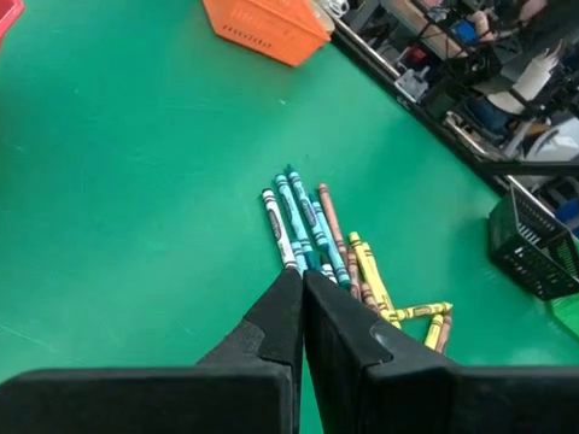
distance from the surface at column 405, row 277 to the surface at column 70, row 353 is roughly 11.3 inches
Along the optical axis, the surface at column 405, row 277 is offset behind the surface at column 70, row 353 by 8.0 inches.
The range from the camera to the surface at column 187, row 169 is 11.1 inches.
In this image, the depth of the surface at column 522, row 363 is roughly 15.7 inches.
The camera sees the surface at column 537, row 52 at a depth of 23.9 inches.
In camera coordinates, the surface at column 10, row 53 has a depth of 9.7 inches.
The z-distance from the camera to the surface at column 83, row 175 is 8.9 inches.
